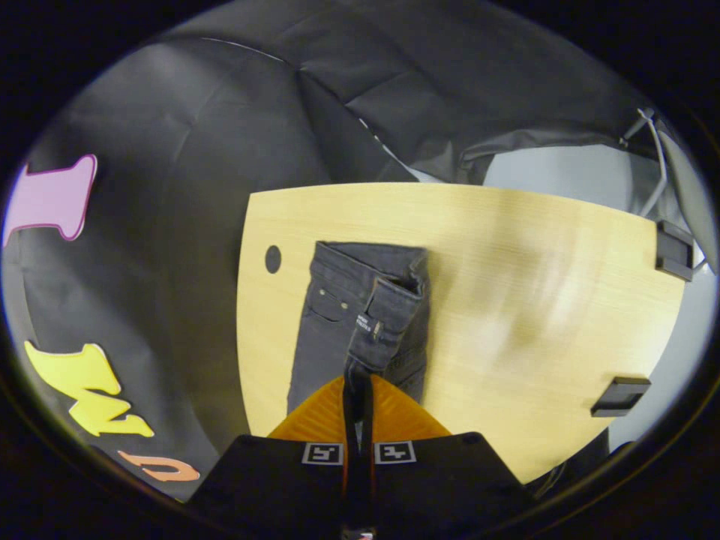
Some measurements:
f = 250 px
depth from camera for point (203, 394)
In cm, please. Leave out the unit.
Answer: 36.5
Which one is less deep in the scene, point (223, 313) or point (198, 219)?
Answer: point (198, 219)
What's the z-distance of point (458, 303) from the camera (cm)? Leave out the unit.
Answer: 23.8
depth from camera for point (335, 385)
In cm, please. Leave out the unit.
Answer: 12.7
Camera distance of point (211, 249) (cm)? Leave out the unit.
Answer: 35.3
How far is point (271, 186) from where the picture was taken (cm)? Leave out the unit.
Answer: 40.6
